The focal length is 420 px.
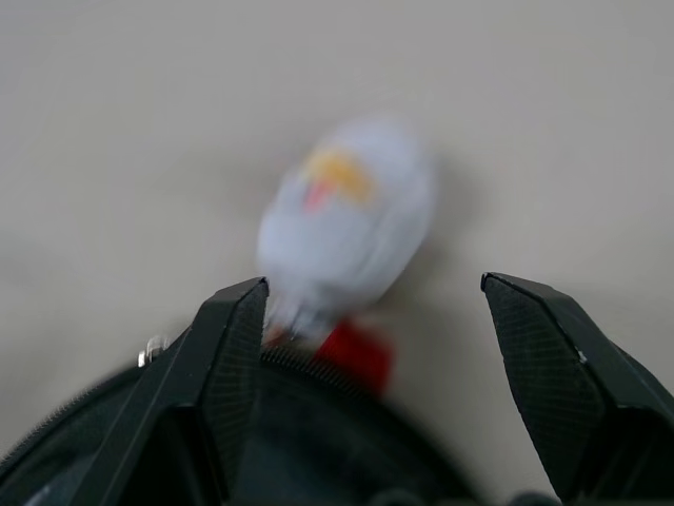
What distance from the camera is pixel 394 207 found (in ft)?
0.415

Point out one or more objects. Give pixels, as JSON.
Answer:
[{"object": "black-and-red fabric case", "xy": [316, 421]}]

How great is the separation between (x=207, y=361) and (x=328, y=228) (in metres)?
0.065

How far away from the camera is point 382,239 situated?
125 millimetres

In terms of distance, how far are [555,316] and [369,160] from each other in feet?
0.243

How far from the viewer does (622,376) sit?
64 mm

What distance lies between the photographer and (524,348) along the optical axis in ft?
0.276

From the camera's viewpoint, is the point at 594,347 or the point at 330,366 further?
the point at 330,366

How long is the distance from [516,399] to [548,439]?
0.014m

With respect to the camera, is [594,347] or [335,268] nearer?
[594,347]

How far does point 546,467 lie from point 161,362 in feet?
0.236

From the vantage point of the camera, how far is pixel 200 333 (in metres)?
0.073

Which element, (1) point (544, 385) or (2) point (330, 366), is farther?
(2) point (330, 366)

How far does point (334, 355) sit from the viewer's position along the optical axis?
4.99 inches

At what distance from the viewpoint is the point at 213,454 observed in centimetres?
6.5

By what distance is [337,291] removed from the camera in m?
0.127

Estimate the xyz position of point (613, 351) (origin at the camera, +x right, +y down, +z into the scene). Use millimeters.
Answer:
(46, 16, 68)

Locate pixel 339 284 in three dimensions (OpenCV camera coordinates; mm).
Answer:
(2, 9, 126)
